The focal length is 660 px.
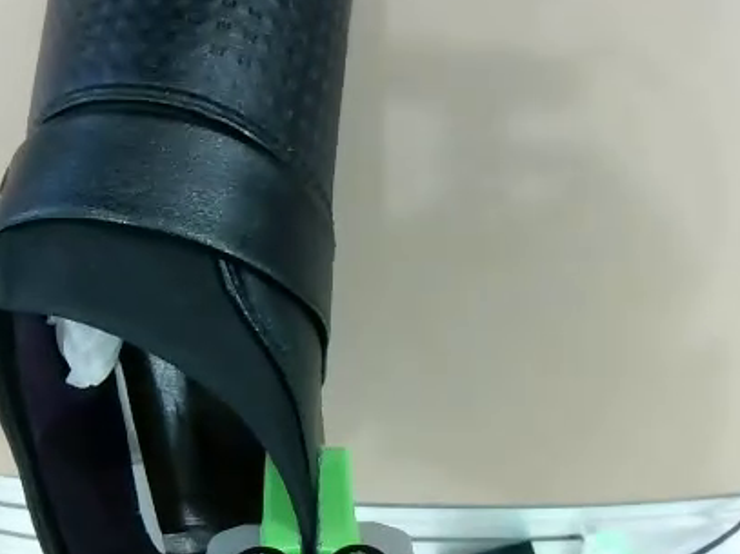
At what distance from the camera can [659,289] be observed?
262 mm

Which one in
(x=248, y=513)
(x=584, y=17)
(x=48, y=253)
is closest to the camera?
(x=48, y=253)

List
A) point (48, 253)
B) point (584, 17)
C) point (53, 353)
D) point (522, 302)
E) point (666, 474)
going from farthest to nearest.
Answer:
point (666, 474)
point (522, 302)
point (584, 17)
point (53, 353)
point (48, 253)

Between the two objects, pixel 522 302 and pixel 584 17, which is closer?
pixel 584 17

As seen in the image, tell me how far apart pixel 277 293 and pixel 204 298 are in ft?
0.047

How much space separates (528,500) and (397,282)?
0.123m

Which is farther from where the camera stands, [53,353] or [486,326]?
[486,326]

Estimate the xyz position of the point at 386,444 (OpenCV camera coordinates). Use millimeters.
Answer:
(8, 72, 279)

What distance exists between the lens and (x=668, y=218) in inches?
10.01

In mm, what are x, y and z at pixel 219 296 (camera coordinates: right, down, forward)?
(-23, 3, 101)

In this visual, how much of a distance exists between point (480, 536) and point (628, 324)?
253 mm

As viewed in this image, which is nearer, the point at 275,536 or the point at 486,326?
the point at 275,536

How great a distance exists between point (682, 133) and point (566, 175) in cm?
5.4

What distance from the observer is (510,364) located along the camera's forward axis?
0.887 ft

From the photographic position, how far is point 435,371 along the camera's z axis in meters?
0.271

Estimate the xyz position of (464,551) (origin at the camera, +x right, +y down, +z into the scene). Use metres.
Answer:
(0.073, 0.201, 0.458)

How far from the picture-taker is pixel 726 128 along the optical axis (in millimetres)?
244

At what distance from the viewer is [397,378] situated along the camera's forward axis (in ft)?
0.891

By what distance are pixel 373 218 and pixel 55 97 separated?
6.11 inches

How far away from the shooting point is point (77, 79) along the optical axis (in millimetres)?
109

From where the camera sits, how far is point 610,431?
0.920 ft

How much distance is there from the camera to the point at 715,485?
29.2 centimetres

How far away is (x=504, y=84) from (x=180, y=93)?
161 mm
